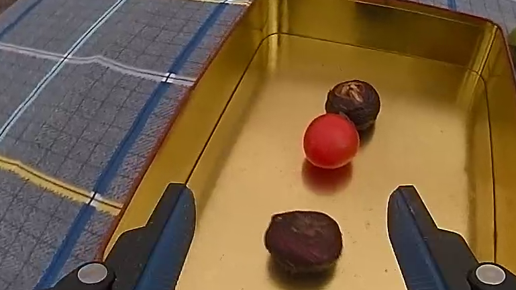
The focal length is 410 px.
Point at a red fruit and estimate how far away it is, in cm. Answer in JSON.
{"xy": [329, 143], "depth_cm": 21.8}
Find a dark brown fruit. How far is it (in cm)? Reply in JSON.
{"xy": [304, 244], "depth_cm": 17.3}
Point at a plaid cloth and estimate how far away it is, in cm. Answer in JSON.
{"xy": [2, 176], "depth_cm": 21.8}
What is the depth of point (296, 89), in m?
0.285
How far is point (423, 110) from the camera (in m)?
0.270
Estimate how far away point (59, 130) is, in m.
0.251
